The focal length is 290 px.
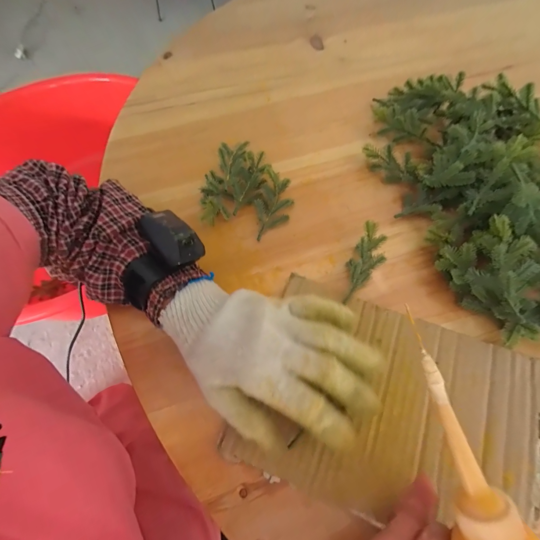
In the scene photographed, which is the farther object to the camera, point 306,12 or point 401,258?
point 306,12

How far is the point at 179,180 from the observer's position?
0.37 meters

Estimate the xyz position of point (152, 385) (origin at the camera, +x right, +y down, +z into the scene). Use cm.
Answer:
(-10.9, 10.7, 26.6)

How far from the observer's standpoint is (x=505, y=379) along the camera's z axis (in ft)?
0.81

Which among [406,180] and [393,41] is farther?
[393,41]

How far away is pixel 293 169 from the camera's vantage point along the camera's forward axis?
0.37 m

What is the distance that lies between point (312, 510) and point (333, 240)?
0.25 metres

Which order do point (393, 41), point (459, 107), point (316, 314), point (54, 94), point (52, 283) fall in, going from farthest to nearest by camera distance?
point (54, 94) > point (52, 283) > point (393, 41) > point (459, 107) > point (316, 314)

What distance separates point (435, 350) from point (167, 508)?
0.31m

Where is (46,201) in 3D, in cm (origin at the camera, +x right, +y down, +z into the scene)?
(-20.4, -6.2, 26.2)

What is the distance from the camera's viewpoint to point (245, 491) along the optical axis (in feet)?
0.75

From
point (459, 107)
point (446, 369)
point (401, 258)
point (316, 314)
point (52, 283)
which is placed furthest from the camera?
point (52, 283)

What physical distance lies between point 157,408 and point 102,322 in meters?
0.97

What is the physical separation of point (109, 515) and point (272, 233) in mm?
294

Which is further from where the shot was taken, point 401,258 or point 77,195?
point 401,258

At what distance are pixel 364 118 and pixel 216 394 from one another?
42.2cm

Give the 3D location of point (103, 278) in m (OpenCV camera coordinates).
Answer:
(-0.151, 0.007, 0.261)

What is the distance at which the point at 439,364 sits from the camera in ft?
0.85

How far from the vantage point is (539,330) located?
238mm

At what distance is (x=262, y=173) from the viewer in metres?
0.35

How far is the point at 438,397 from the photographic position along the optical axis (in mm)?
155

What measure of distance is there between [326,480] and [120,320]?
23.8cm

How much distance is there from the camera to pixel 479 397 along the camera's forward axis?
24.4 cm
